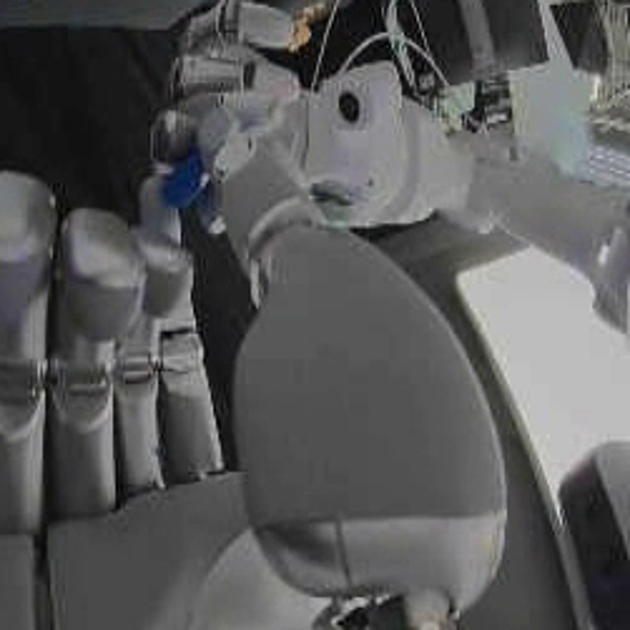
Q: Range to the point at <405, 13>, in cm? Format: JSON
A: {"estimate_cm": 100.4}
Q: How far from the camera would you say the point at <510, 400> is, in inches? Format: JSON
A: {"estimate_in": 63.9}
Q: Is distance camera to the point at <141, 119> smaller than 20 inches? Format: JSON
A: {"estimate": false}
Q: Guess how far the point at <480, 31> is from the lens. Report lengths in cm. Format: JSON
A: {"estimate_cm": 95.6}
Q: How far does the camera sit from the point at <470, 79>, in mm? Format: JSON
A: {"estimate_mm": 1034}
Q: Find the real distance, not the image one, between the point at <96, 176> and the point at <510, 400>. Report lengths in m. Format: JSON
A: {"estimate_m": 1.930}
